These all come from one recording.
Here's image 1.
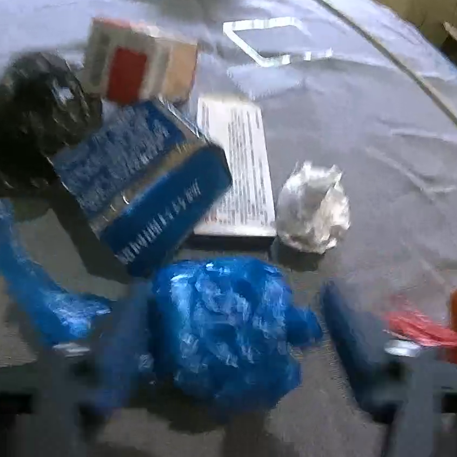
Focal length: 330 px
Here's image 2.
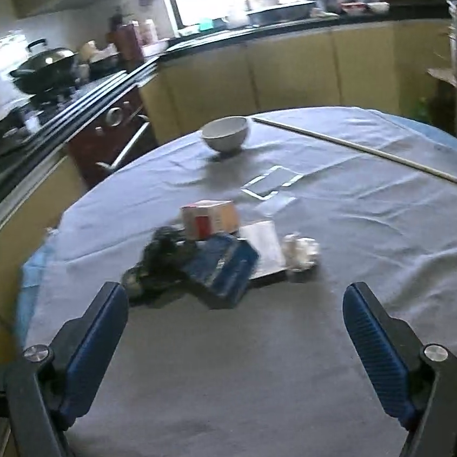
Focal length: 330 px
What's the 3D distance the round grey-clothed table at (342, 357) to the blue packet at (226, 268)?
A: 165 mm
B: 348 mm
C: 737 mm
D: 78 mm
A: 165 mm

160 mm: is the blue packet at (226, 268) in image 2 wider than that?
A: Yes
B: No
B: No

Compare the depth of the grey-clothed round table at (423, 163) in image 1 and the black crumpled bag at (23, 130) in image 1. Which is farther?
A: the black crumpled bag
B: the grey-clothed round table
B: the grey-clothed round table

